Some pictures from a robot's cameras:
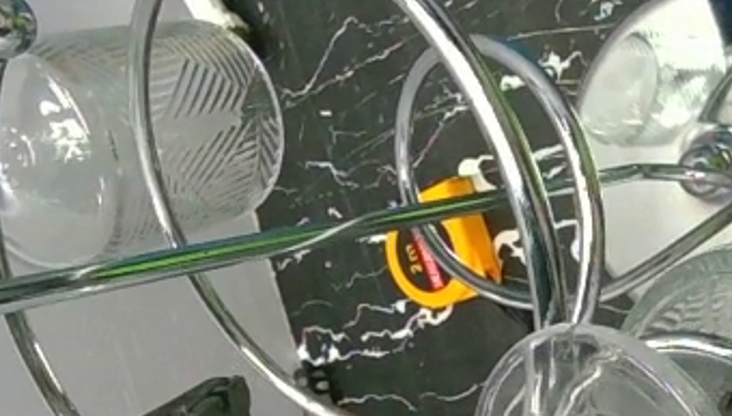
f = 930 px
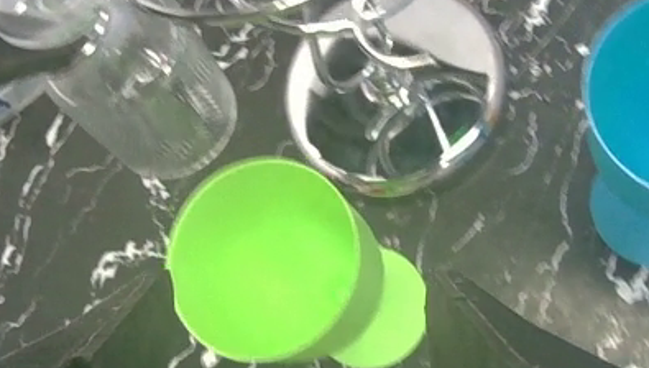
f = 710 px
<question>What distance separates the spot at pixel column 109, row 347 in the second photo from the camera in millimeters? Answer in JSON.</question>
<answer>{"estimate_mm": 104}</answer>
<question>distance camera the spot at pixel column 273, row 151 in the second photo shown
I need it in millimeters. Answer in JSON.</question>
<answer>{"estimate_mm": 487}</answer>
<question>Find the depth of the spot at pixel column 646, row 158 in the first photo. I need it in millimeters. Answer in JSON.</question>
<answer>{"estimate_mm": 363}</answer>
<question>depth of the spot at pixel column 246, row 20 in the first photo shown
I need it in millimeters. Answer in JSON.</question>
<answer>{"estimate_mm": 567}</answer>
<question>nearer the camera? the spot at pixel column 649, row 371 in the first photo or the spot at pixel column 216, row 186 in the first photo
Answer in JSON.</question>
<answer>{"estimate": "spot at pixel column 649, row 371 in the first photo"}</answer>
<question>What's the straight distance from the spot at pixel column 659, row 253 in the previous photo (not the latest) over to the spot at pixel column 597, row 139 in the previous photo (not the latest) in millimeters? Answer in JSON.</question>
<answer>{"estimate_mm": 53}</answer>
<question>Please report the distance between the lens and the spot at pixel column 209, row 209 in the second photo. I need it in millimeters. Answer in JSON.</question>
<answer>{"estimate_mm": 310}</answer>
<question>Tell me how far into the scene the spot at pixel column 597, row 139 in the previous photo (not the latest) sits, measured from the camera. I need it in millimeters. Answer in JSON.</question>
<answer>{"estimate_mm": 377}</answer>
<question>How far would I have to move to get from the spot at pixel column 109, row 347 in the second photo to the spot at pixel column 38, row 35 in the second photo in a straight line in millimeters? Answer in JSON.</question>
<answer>{"estimate_mm": 188}</answer>
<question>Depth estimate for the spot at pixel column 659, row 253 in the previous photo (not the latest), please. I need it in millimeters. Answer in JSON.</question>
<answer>{"estimate_mm": 363}</answer>
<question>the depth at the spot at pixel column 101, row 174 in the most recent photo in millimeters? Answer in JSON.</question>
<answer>{"estimate_mm": 527}</answer>
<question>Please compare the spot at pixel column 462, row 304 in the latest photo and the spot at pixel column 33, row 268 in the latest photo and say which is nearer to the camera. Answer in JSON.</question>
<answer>{"estimate": "spot at pixel column 462, row 304 in the latest photo"}</answer>
